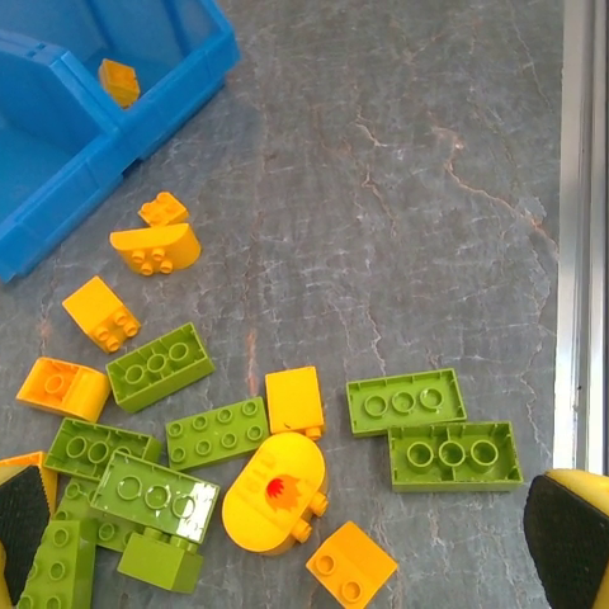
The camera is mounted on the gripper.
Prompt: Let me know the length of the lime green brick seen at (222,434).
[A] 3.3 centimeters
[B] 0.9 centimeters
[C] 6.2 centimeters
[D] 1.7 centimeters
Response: [C] 6.2 centimeters

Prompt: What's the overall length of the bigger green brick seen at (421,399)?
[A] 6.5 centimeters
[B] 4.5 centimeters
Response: [A] 6.5 centimeters

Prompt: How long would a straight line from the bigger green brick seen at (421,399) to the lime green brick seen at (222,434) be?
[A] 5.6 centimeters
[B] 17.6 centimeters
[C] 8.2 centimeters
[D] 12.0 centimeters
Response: [D] 12.0 centimeters

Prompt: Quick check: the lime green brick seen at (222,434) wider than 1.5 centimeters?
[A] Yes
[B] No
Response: [A] Yes

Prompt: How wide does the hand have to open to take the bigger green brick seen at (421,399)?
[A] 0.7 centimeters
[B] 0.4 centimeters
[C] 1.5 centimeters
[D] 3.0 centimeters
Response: [D] 3.0 centimeters

